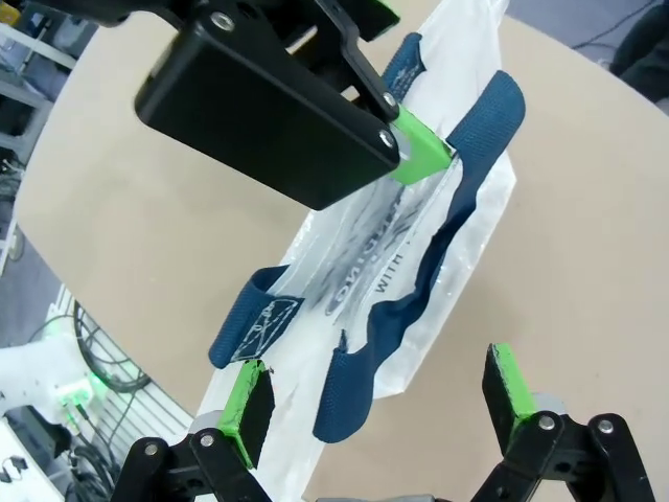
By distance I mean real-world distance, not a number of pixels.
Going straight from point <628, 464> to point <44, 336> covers 72.5 centimeters.
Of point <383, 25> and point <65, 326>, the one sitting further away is point <65, 326>.
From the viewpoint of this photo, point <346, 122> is 8.6 centimeters away.
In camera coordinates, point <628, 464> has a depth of 6.1 centimeters.
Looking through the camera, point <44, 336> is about 50.0 centimeters away.
